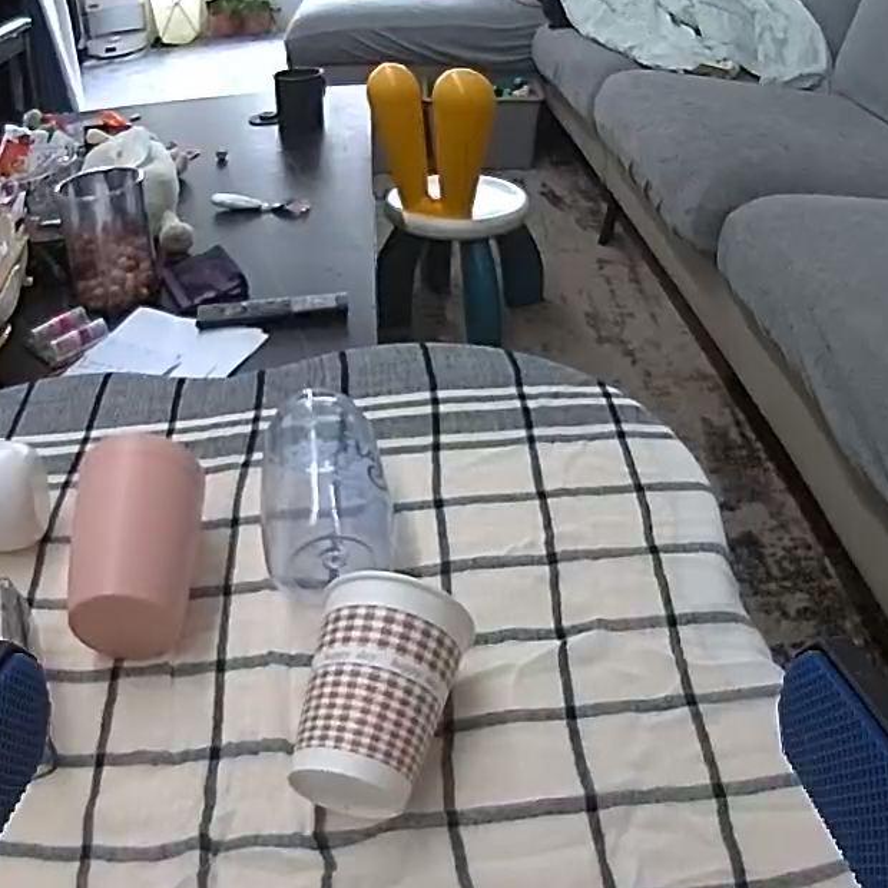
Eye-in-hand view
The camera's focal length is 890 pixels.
Suppose the pink cup located at 126,563 slid a tiny bit right within the picture. Would its on-screen distance from the checked paper cup located at 397,635 grow? Answer in JSON. Answer: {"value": "no"}
If a person has spotted the checked paper cup located at 397,635, is looking rightward in the picture the right advice for finding the pink cup located at 126,563? Answer in JSON. Answer: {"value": "no"}
